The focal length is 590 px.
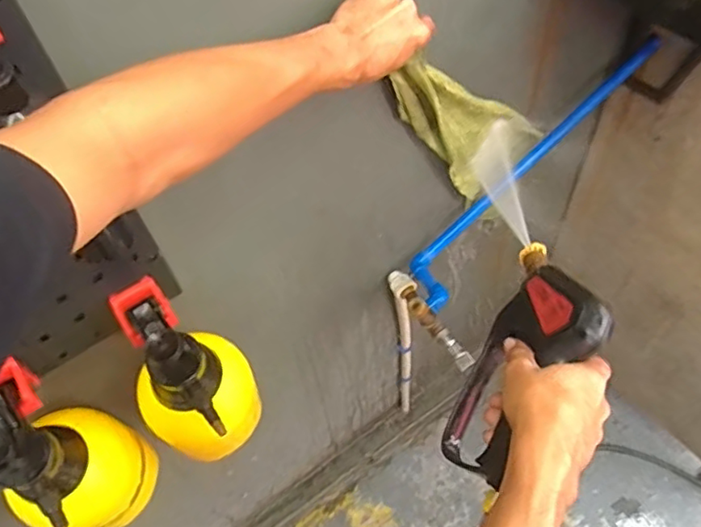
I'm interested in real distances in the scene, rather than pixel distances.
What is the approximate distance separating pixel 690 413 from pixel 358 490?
31.42 inches

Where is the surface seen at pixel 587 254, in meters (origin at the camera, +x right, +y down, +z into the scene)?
(0.515, -0.020, 1.284)

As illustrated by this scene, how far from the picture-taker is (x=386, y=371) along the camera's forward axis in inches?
51.30

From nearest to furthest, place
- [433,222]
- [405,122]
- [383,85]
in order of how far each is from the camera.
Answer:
1. [383,85]
2. [405,122]
3. [433,222]

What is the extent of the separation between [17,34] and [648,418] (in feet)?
5.089

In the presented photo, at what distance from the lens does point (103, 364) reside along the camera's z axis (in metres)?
0.767

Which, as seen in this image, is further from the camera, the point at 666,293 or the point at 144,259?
the point at 666,293

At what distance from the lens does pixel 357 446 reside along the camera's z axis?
58.09 inches

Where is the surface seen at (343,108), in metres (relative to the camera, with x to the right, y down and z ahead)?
(-0.007, -0.167, 0.637)

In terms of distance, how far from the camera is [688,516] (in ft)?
4.664

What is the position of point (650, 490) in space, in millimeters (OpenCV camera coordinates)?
(741, 560, 1460)

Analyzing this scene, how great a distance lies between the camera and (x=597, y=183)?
1.169 metres

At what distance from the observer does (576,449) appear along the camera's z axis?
0.399m

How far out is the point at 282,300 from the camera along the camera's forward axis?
0.887 m

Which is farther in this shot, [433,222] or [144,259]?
[433,222]

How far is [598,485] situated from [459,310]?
0.684m

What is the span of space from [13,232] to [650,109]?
3.345 ft

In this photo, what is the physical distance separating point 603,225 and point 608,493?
2.297 ft

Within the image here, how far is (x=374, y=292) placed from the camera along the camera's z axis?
1025mm

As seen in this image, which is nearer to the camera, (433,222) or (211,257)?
(211,257)

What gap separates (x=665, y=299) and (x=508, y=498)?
0.991 metres

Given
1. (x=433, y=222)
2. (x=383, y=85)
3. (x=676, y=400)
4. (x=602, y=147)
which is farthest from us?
(x=676, y=400)

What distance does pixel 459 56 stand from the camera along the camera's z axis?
75.9 centimetres
